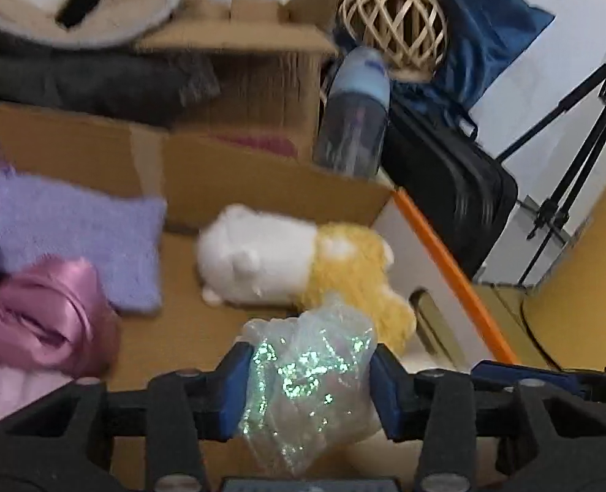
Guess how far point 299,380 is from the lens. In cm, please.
About 13.7 cm.
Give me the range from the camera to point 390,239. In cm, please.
About 32.1 cm.
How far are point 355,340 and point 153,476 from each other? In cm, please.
About 9.3 cm.
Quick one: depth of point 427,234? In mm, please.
About 289 mm.
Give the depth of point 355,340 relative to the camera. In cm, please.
About 14.5 cm.
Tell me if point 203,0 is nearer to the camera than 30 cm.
No.
